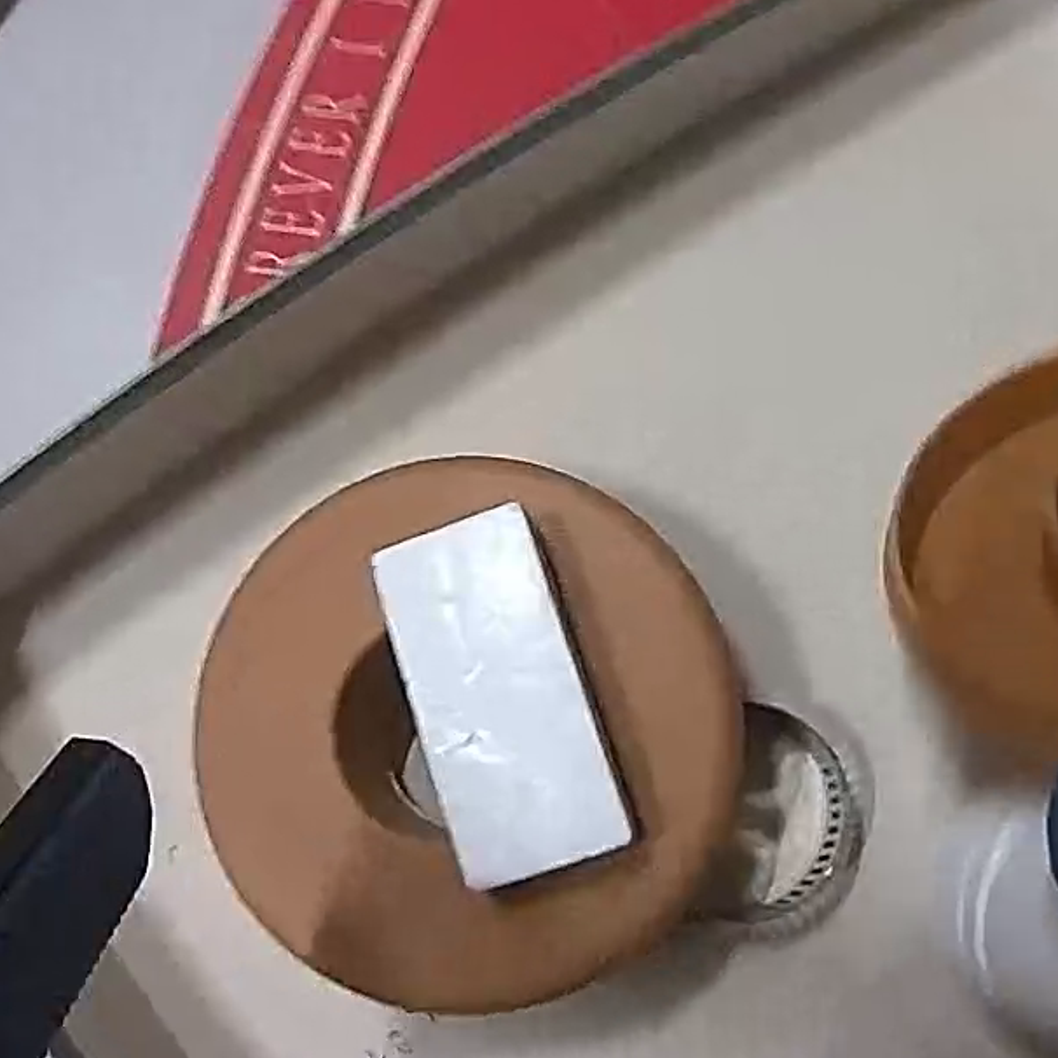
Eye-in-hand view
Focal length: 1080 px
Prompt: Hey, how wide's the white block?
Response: 0.023 m

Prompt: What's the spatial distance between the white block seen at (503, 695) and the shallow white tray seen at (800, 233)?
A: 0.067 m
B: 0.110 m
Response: B

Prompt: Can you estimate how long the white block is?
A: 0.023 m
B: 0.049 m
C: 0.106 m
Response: B

